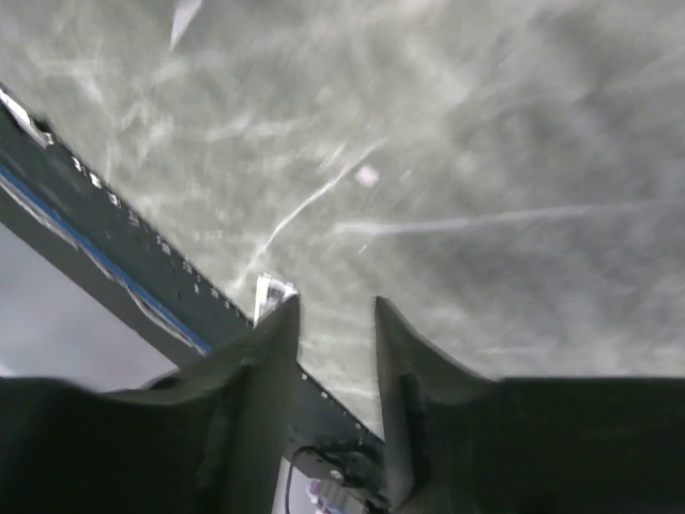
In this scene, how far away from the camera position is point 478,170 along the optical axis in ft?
0.489

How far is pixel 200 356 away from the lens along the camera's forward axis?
1.008ft

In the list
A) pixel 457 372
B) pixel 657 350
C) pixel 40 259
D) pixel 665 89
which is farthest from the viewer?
pixel 40 259

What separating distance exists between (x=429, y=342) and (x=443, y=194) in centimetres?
8.9

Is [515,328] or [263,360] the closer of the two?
[263,360]

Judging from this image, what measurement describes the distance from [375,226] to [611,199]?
0.088 metres

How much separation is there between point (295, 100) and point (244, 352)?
101mm

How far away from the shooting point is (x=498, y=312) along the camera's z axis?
0.618ft

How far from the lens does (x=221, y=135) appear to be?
0.589 ft

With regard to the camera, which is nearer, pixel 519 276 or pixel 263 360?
pixel 263 360

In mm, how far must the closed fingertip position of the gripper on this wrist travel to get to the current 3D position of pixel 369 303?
68

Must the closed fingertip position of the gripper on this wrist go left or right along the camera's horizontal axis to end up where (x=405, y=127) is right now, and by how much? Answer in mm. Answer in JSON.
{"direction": "right", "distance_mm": 25}

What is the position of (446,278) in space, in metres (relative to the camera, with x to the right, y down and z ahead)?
(0.043, 0.011, 0.186)

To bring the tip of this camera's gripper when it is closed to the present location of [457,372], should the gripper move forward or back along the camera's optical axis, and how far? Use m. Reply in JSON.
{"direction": "back", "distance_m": 0.067}

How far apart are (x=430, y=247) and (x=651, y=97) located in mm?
90

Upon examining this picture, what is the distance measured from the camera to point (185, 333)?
29.8 cm

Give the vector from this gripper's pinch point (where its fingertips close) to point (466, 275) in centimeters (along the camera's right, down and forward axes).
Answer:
(5.5, -0.9, 3.2)

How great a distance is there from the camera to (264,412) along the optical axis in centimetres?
9.7

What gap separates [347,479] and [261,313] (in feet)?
0.626

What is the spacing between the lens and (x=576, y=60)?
0.118 metres

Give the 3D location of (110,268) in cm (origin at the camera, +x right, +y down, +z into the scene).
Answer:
(-15.8, 0.9, 27.6)

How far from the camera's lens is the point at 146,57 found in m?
0.167

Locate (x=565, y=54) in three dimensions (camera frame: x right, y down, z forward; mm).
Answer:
(61, -57, 118)

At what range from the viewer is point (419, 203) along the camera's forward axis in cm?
16.7

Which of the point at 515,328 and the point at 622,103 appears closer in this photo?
the point at 622,103

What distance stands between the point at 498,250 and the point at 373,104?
0.075 metres

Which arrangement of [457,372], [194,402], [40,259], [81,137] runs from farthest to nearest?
[40,259], [81,137], [457,372], [194,402]
